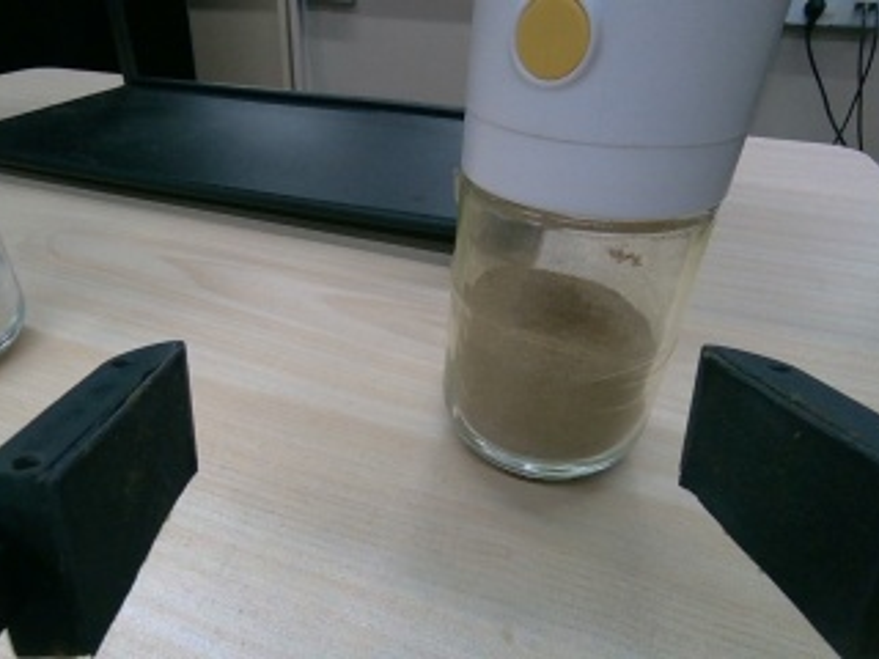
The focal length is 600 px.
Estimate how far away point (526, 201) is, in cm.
12.4
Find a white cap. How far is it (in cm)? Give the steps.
Position in the image: (613, 89)
Opposite edges: (468, 109), (751, 109)
Apparent size = 751 − 468 = 283 px
True size ≈ 5.4 cm
Depth = focal length × true size ÷ apparent size = 600 × 5.4 ÷ 283 = 11.4 cm
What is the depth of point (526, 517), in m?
0.159
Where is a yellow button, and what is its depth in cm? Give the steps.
Position in the image: (553, 31)
Opposite edges: (517, 41), (589, 41)
Apparent size = 589 − 517 = 72 px
True size ≈ 1.3 cm
Depth = focal length × true size ÷ apparent size = 600 × 1.3 ÷ 72 = 10.8 cm
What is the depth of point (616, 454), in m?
0.165
